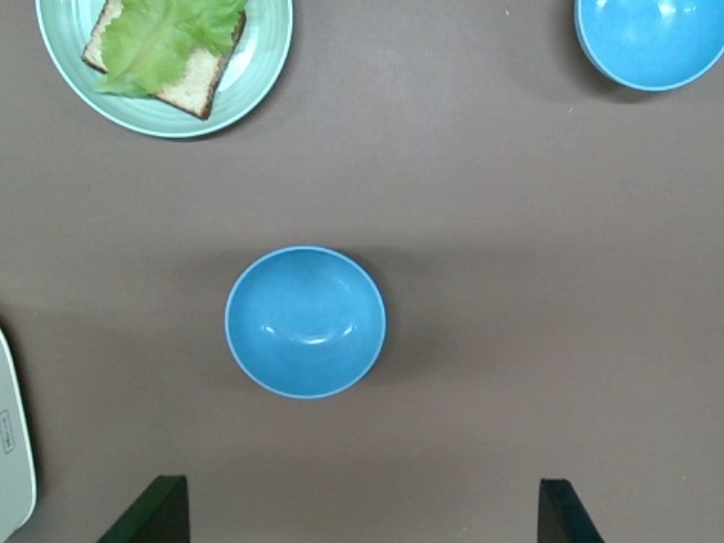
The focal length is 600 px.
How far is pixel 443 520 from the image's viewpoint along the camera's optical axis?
60.6 centimetres

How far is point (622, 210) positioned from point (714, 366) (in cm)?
19.1

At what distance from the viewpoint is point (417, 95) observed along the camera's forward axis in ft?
1.693

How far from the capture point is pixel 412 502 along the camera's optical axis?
60.1cm

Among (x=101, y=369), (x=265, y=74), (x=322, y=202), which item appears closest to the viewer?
(x=265, y=74)

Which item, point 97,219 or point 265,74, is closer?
point 265,74

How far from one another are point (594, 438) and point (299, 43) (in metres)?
0.471

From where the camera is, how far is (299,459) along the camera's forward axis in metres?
0.591

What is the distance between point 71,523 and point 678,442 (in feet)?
2.028

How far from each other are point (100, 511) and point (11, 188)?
32.1 centimetres

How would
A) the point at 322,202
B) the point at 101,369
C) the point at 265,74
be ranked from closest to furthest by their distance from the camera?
the point at 265,74 → the point at 322,202 → the point at 101,369

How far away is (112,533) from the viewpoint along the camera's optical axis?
124 mm

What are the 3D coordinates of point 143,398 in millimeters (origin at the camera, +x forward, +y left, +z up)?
(578, 207, -120)

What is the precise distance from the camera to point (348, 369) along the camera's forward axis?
528mm

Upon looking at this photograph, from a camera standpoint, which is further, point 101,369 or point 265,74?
point 101,369

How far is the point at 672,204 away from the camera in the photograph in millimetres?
534

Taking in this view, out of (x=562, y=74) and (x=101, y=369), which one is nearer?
(x=562, y=74)

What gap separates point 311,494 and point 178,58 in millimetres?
422

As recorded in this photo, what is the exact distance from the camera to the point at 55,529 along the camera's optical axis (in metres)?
0.609

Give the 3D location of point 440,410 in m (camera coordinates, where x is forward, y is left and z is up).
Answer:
(0.580, -0.077, -0.137)

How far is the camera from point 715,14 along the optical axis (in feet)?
1.525

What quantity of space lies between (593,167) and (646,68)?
9.4 centimetres

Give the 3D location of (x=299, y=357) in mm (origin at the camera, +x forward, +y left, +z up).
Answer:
(548, 56, -78)
